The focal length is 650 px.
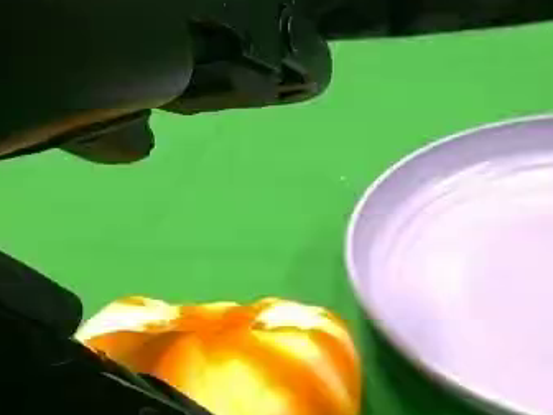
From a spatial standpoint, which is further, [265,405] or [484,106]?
[484,106]

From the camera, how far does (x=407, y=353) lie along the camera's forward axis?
217 millimetres

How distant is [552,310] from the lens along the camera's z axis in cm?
24.5

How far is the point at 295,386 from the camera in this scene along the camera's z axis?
7.12 inches

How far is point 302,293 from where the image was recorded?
279mm

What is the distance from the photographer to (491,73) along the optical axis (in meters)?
0.45

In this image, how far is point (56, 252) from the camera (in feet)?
1.11

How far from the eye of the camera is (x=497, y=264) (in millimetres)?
272

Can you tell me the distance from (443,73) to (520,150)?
14.8 cm

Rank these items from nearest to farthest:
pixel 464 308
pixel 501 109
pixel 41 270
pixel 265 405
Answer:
pixel 265 405, pixel 464 308, pixel 41 270, pixel 501 109

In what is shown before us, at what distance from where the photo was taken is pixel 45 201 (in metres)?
0.40

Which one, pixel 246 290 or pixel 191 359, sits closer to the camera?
pixel 191 359

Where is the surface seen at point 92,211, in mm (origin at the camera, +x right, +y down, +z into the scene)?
(-107, 2, 372)

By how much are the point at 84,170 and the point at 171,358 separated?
0.28 meters

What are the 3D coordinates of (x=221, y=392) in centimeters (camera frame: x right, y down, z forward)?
(-1.5, 5.1, 17.4)

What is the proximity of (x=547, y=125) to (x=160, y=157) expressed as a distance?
224 mm

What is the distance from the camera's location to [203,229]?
33.7 cm

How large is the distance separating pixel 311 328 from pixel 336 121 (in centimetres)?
24.4

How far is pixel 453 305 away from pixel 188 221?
15.0 cm

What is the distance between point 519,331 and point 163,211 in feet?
0.65

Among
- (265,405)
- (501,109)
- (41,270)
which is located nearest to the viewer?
(265,405)

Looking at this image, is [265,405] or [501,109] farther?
[501,109]

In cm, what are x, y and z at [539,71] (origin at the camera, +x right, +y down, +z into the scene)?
(16.5, -8.6, 44.1)
